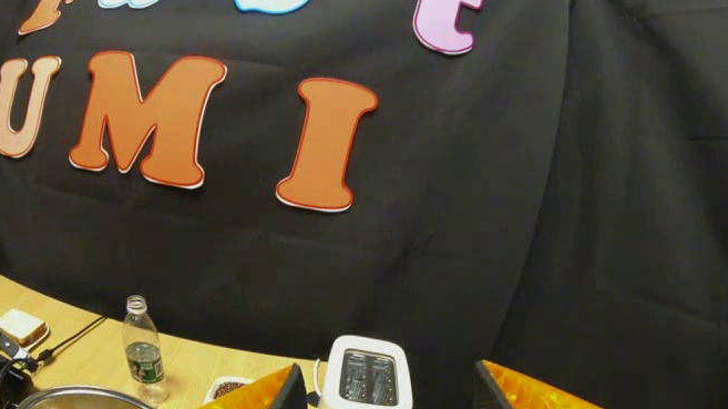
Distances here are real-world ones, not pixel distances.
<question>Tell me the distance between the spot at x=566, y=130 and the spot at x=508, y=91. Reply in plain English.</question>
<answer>The 3D distance between the spot at x=566, y=130 and the spot at x=508, y=91 comes to 19.9cm.</answer>
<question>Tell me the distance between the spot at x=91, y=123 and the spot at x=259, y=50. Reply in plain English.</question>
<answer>The 3D distance between the spot at x=91, y=123 and the spot at x=259, y=50 comes to 41.6cm.</answer>
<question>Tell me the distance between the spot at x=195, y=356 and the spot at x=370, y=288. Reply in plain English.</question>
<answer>The 3D distance between the spot at x=195, y=356 and the spot at x=370, y=288 comes to 41.3cm.</answer>
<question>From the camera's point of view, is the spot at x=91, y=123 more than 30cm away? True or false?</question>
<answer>true</answer>
